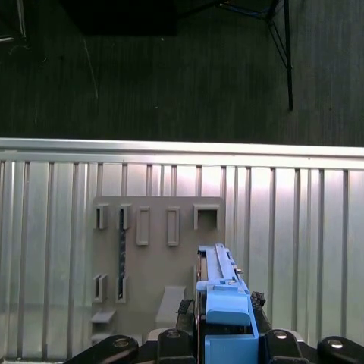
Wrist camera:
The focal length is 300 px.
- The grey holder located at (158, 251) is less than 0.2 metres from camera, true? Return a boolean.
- False
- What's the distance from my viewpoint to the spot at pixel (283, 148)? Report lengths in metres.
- About 0.47 metres from the camera.
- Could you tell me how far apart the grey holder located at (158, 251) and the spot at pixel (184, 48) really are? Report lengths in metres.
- 1.08 metres
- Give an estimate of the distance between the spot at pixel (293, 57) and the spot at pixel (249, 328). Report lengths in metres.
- I get 1.37 metres.
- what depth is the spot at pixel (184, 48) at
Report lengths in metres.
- Close to 1.30 metres.
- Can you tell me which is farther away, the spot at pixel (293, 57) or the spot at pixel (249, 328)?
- The farther one is the spot at pixel (293, 57).
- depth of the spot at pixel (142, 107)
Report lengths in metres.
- Around 1.29 metres.
